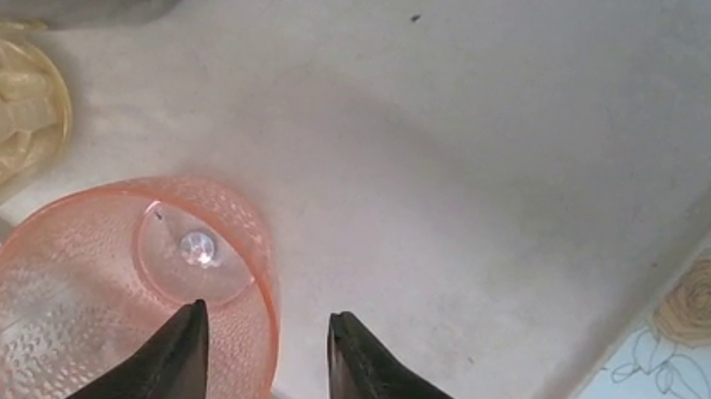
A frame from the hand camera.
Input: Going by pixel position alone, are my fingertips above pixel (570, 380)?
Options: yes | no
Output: yes
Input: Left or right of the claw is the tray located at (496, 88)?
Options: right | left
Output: right
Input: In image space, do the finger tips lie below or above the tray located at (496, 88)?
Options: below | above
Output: below
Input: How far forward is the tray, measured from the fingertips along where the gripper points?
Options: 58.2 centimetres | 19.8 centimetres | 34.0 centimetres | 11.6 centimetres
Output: 11.6 centimetres
